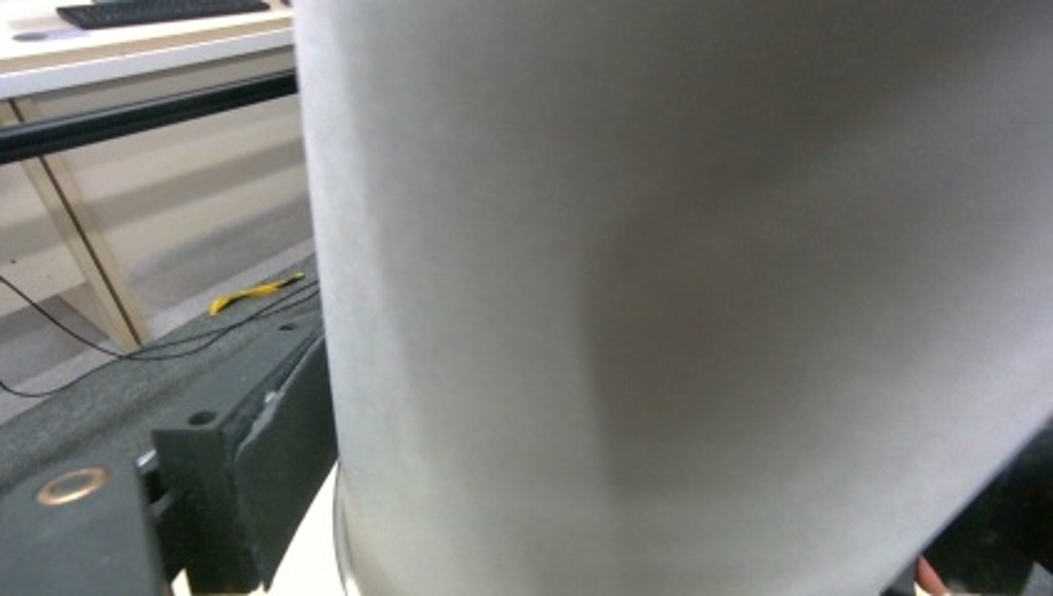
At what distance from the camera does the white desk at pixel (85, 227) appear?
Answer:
about 47.0 inches
